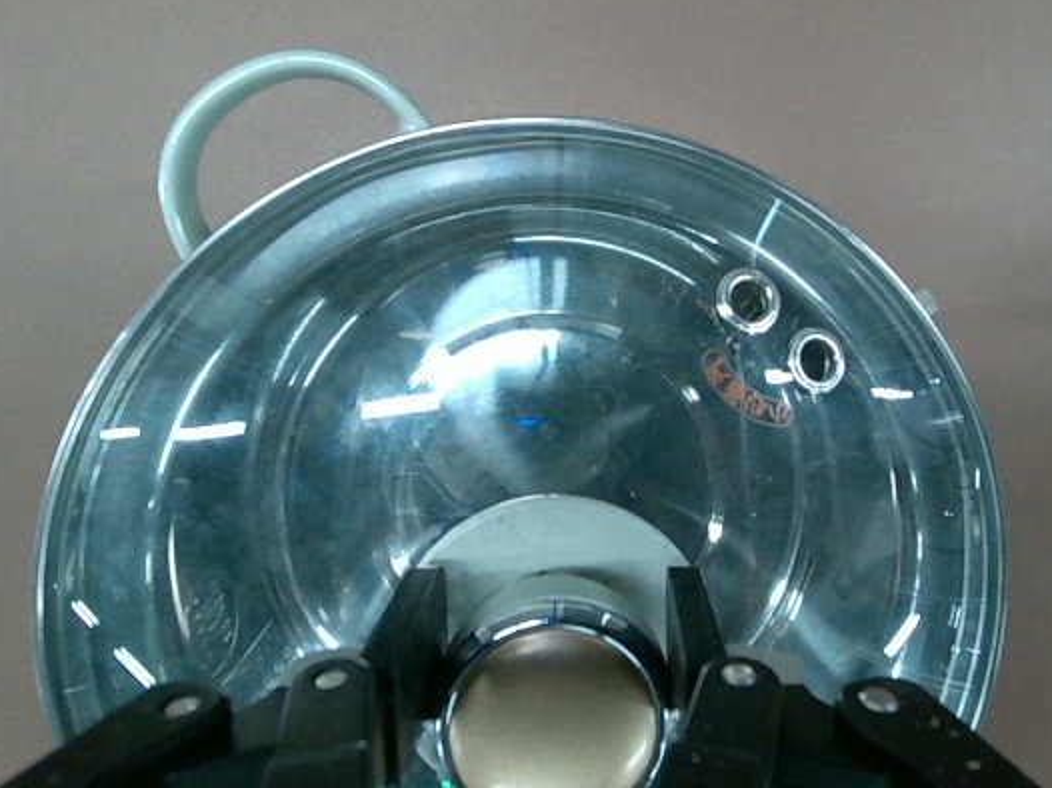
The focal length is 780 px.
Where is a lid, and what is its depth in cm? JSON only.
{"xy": [487, 313], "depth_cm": 21.8}
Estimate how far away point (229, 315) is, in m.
0.193
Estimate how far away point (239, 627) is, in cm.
20.7
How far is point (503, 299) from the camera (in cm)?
21.6
